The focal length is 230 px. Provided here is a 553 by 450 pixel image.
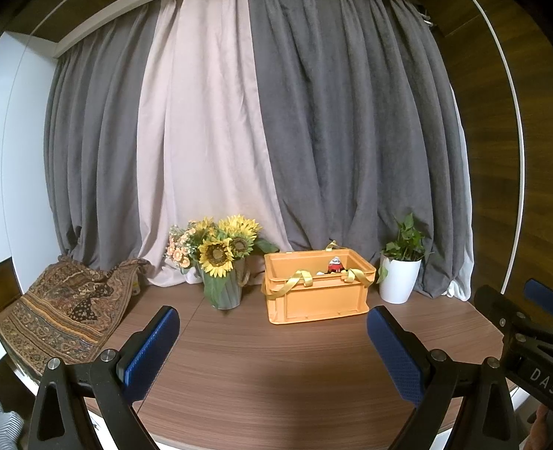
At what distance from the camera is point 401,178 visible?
0.656 m

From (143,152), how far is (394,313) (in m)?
0.966

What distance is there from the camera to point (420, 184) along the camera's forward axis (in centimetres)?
61.7

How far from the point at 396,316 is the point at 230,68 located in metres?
0.917

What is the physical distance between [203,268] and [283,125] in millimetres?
490

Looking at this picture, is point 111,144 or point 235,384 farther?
point 111,144

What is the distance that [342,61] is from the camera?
61.8 centimetres

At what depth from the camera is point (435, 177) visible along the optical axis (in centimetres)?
58.8

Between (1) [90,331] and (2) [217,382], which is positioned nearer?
(2) [217,382]

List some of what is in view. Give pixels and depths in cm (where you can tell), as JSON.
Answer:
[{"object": "potted plant", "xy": [399, 280], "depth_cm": 60.2}, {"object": "sunflower vase", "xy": [222, 283], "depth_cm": 52.3}, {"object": "patterned cloth", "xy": [61, 312]}, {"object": "orange crate", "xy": [316, 298], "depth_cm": 56.5}]

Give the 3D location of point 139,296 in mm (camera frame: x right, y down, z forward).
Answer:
(-497, 251, 685)

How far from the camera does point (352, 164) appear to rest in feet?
2.319

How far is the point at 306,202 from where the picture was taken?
2.344ft

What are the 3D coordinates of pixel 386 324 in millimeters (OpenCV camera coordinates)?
(49, 43, 85)

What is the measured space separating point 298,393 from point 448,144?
0.789 m

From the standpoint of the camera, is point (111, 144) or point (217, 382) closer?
point (217, 382)

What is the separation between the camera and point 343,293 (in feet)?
1.876

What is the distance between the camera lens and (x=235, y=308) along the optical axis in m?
0.647
